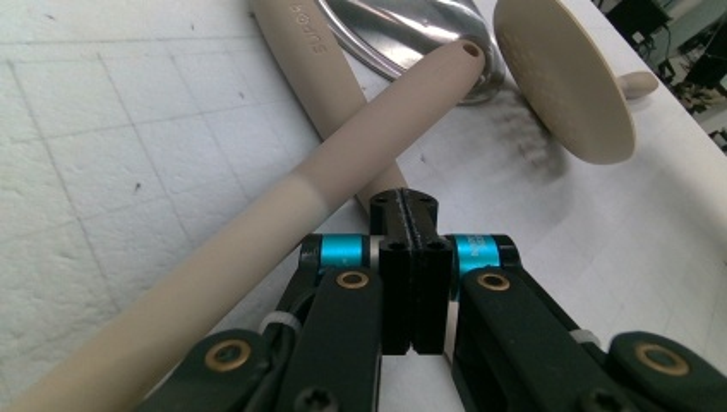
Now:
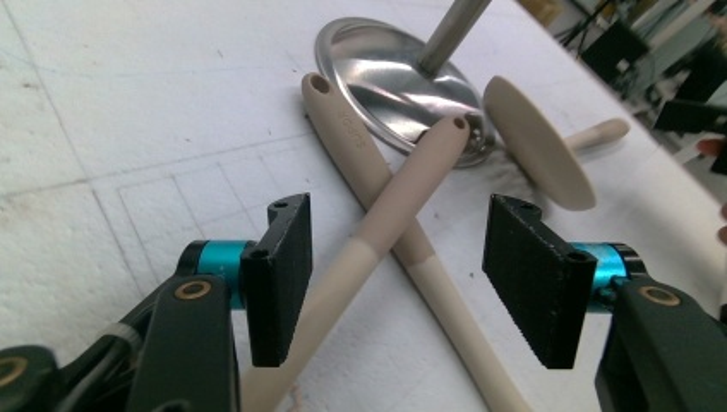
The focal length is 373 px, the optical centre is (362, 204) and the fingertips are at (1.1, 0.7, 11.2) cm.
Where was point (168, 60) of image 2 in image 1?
out of view
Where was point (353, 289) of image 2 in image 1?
[285, 243]
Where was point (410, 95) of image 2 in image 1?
[401, 10]
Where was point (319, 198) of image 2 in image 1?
[256, 119]
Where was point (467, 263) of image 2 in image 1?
[460, 222]
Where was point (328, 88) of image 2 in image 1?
out of view
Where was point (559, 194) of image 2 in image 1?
[585, 145]
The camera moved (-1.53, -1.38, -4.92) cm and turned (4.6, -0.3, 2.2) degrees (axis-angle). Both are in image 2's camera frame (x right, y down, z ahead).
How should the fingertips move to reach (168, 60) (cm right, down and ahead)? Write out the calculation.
Match in image 1: out of view, so can't triangulate
Depth by eye ≈ 17.9 cm
Right of the camera = (x - centre x) · depth / focal length = (168 - 362) · 17.9 / 373 = -9.3 cm
Down from the camera = (y - centre y) · depth / focal length = (60 - 204) · 17.9 / 373 = -6.9 cm
From the fingertips = (right, down, depth) - fingertips = (-9.3, -6.9, 17.9) - (1.1, 0.7, 11.2) = (-10.4, -7.6, 6.7) cm
Between the fingers? no
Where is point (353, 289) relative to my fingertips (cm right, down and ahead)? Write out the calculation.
Match in image 1: (285, 243)
Lens distortion: small
With the camera's turn undone = (285, 243) rotated by (-4.6, 0.3, -2.2) degrees = (288, 276)
Parallax in x = 288 - 353 = -65 px
Pixels from centre = 288 - 362 = -74 px
Depth = (focal length · move right - pixels from centre · move ahead) / parallax = (373 · (-1.53) - (-74) · (-4.92)) / (-65) = (-570.69 - 364.08) / (-65) = -934.77 / (-65) = 14.4 cm
Right of the camera = (x - centre x) · depth / focal length = (353 - 362) · 14.4 / 373 = -0.3 cm
Down from the camera = (y - centre y) · depth / focal length = (289 - 204) · 14.4 / 373 = 3.3 cm
From the fingertips = (right, down, depth) - fingertips = (-0.3, 3.3, 14.4) - (1.1, 0.7, 11.2) = (-1.4, 2.6, 3.2) cm
Between the fingers? no
